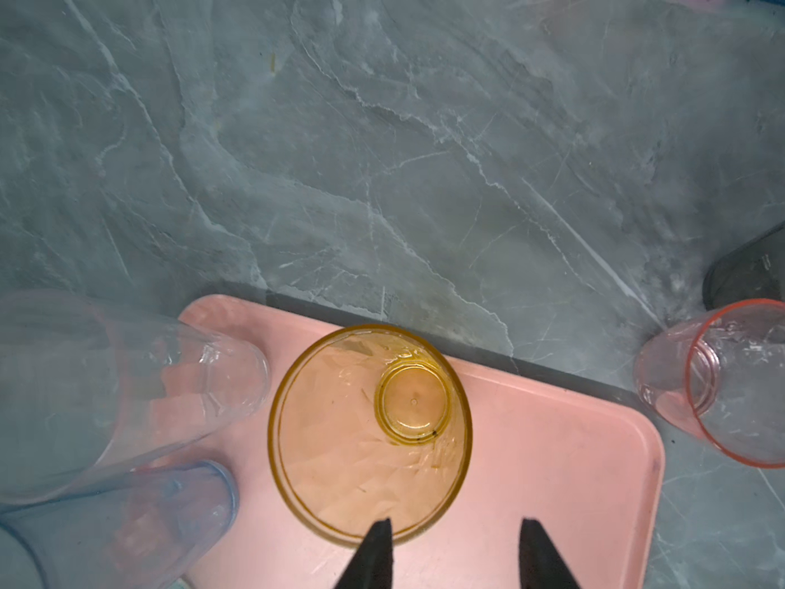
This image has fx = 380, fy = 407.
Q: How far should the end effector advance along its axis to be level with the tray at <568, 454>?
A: 15.4 centimeters.
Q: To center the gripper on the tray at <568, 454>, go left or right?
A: Right.
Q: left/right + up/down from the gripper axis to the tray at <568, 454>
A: 9.2 centimeters to the right, then 11.9 centimeters down.
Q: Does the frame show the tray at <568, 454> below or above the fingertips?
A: Above.
